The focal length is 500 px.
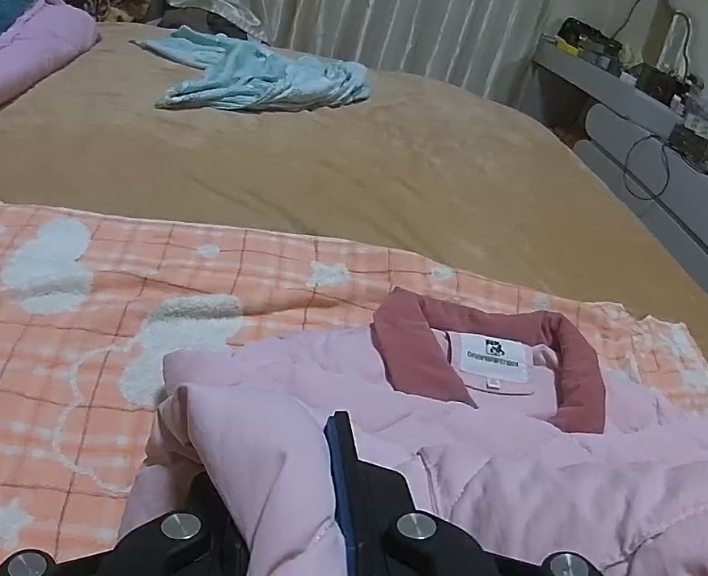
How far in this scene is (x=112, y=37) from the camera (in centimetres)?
114.9

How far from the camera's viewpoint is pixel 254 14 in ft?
7.209

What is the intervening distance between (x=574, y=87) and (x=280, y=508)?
111.76 inches

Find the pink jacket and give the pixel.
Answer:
[523,444]

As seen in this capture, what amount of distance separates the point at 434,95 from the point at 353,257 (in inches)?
38.39

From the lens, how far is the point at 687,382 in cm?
56.2

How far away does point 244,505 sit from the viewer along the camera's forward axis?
0.081m

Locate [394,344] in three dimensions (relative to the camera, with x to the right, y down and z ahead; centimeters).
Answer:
(3.4, 4.7, 41.5)

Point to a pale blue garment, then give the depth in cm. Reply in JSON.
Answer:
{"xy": [264, 79], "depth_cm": 92.2}

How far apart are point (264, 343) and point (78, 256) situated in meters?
0.217

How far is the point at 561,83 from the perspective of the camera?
2.464 metres

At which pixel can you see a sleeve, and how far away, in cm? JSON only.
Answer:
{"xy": [289, 525], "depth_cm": 7.7}

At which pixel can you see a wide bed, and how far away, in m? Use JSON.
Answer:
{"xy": [378, 152], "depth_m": 0.856}

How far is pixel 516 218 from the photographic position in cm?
80.4

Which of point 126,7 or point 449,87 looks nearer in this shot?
point 449,87

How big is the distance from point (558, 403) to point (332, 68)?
0.972 meters

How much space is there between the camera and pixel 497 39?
243.9cm

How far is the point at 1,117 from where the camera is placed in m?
0.653

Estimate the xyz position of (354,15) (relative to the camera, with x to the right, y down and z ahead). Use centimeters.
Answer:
(3.8, -139.7, 229.6)

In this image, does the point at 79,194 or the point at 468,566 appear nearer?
the point at 468,566

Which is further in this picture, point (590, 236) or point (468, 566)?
point (590, 236)
